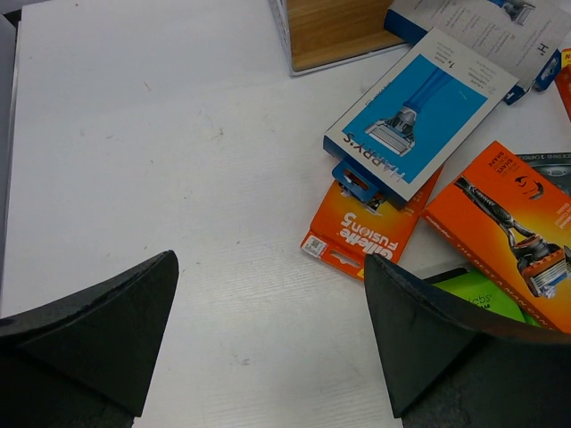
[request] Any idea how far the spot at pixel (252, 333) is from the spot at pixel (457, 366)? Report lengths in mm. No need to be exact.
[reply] About 332 mm, straight-line.
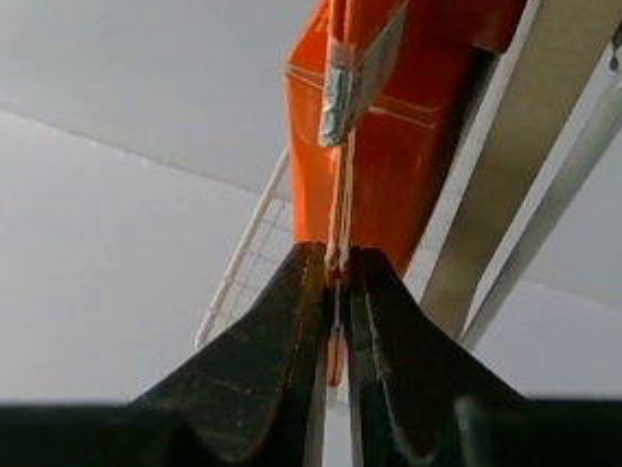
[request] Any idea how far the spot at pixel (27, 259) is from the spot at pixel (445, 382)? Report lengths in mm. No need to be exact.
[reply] About 745 mm, straight-line.
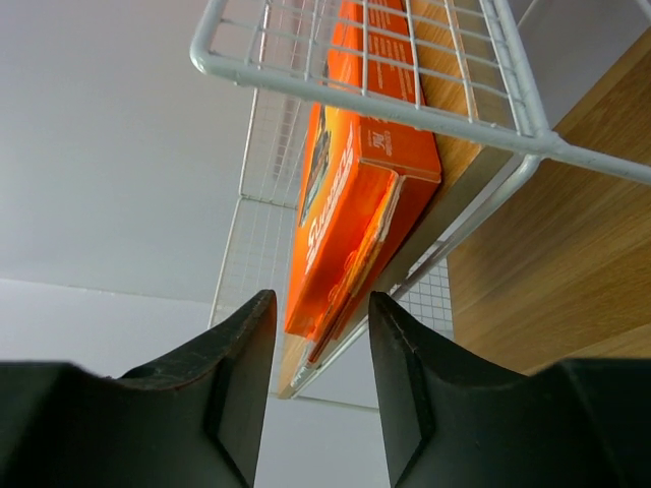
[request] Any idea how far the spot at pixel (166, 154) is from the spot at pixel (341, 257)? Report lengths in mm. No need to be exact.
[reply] About 323 mm, straight-line.
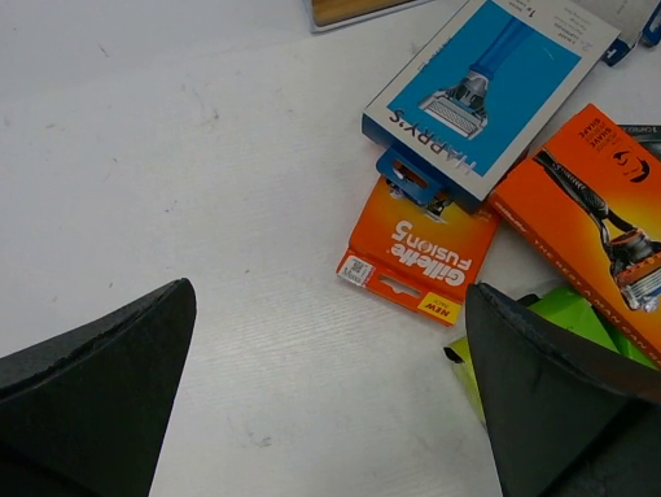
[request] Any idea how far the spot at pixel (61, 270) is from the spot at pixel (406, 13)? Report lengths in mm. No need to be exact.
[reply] About 381 mm, straight-line.
